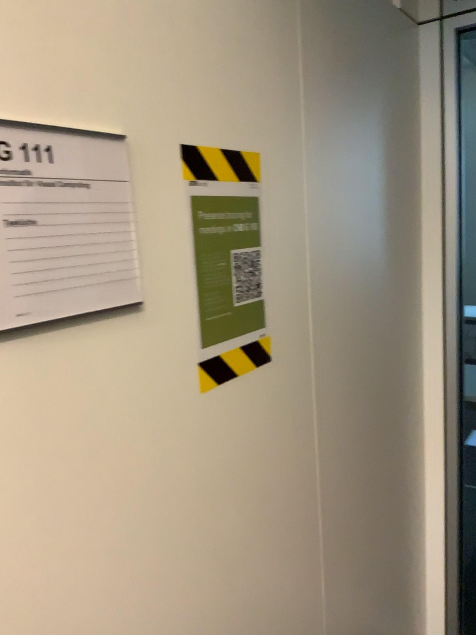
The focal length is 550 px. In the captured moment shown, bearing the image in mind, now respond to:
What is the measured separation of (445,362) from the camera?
1772 mm

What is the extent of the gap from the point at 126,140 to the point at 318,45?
619 millimetres

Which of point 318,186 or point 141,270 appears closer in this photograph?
point 141,270

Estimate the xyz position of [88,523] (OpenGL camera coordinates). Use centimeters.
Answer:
(-18, -25, -68)

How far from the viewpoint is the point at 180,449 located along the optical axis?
0.82m

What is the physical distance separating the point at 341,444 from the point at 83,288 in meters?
0.84

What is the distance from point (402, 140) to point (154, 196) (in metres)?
1.06

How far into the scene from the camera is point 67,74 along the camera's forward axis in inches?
24.4

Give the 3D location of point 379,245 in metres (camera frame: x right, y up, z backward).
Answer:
(0.38, 0.19, -1.46)

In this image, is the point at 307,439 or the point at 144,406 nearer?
the point at 144,406

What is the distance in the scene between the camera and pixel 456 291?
68.0 inches

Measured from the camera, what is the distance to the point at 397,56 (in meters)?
1.52

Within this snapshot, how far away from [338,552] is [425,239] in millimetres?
941

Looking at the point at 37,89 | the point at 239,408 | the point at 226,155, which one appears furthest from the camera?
the point at 239,408

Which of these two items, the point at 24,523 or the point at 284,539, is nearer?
the point at 24,523

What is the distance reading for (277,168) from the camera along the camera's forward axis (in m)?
1.01

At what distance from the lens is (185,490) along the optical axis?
0.83 meters

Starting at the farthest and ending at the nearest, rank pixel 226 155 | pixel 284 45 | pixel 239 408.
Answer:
1. pixel 284 45
2. pixel 239 408
3. pixel 226 155

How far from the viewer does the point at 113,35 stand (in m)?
0.67

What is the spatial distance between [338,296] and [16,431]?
83 cm

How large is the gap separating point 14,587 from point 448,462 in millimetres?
1544

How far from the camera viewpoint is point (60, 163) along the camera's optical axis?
0.61m

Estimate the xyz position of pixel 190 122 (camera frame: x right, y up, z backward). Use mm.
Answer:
(-70, 286, -800)
